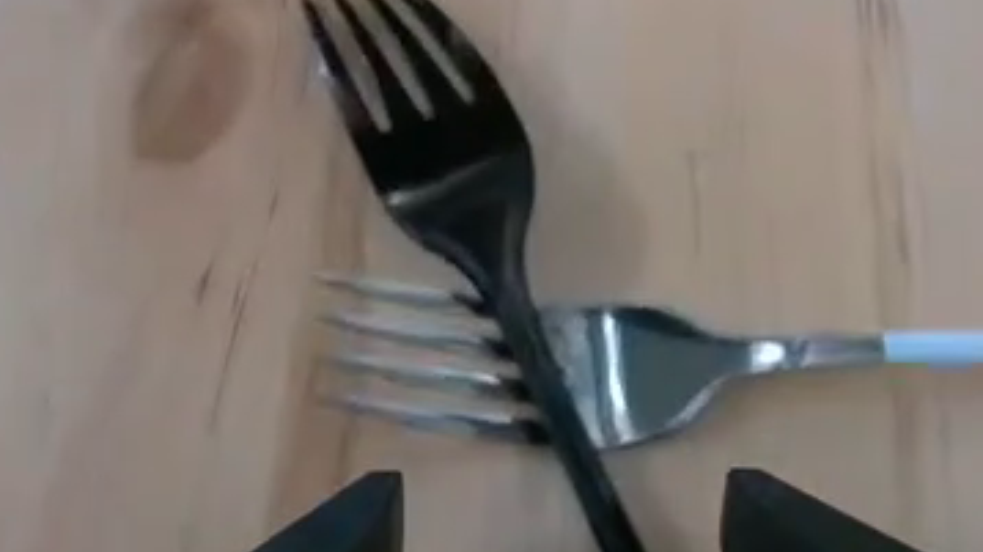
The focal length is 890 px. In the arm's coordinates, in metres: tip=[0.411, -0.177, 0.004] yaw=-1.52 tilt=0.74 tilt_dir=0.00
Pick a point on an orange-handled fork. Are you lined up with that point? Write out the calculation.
Orange-handled fork: pixel (709, 358)
Going straight down, the gripper lands at: (565, 533)
Gap right in the image ~ 0.020 m
Gap up in the image ~ 0.024 m
Image right, in the arm's axes = (cos(yaw), sin(yaw)) = (cos(-1.52), sin(-1.52)) = (0.051, -0.999)
Image up, in the arm's axes = (-sin(yaw), cos(yaw)) = (0.999, 0.051)
Move = gap right * image right + gap up * image up = 0.020 * (0.051, -0.999) + 0.024 * (0.999, 0.051) = (0.025, -0.019) m
New position = tip + move = (0.411, -0.177) + (0.025, -0.019) = (0.436, -0.196) m
Distance to move = sqrt(0.025**2 + (-0.019)**2) = 0.031 m
Lined up (within 0.02 m)? 0.031 >= 0.02, so no
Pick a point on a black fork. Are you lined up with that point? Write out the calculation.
Black fork: pixel (484, 270)
Going straight down, the gripper lands at: (565, 533)
Gap right in the image ~ -0.012 m
Gap up in the image ~ 0.037 m
Image right, in the arm's axes = (cos(yaw), sin(yaw)) = (cos(-1.52), sin(-1.52)) = (0.051, -0.999)
Image up, in the arm's axes = (-sin(yaw), cos(yaw)) = (0.999, 0.051)
Move = gap right * image right + gap up * image up = -0.012 * (0.051, -0.999) + 0.037 * (0.999, 0.051) = (0.036, 0.014) m
New position = tip + move = (0.411, -0.177) + (0.036, 0.014) = (0.447, -0.163) m
Distance to move = sqrt(0.036**2 + 0.014**2) = 0.039 m
Lined up (within 0.02 m)? 0.039 >= 0.02, so no
